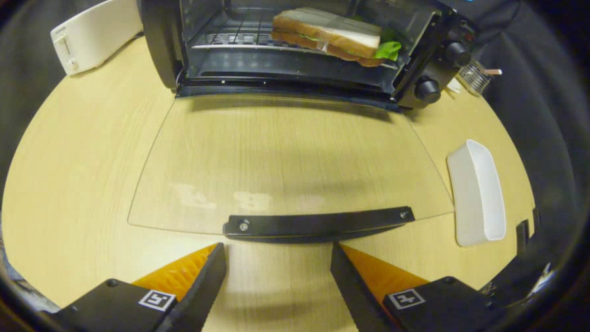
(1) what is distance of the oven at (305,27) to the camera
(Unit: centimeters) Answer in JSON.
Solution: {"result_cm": 16.3}
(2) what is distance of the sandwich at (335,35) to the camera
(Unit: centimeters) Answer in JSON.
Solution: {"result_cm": 16.2}
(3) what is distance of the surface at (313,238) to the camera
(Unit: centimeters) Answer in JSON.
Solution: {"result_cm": 15.7}
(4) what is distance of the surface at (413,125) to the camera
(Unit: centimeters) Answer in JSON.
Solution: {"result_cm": 27.8}
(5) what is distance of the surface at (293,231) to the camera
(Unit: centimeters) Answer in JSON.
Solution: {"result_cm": 13.8}
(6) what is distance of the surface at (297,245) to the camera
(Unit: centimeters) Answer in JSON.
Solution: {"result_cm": 15.3}
